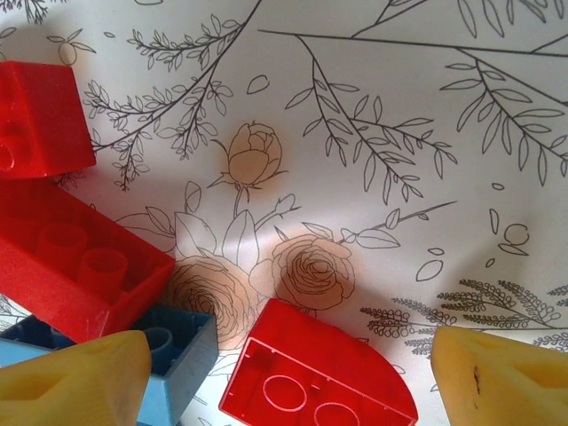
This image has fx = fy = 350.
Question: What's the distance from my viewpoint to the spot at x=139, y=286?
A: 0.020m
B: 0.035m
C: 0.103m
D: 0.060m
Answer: C

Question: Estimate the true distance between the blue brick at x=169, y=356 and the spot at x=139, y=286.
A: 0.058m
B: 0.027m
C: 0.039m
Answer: B

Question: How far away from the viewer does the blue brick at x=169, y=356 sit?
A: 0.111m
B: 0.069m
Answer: A

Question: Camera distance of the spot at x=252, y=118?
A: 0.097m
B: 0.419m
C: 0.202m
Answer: A

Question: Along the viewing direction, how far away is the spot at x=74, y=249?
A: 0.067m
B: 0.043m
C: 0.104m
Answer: C

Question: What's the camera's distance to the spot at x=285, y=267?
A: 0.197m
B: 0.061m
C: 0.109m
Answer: C

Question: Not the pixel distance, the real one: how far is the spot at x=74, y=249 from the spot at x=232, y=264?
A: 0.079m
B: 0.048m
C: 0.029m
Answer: B

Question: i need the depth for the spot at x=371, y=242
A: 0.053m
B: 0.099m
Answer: B

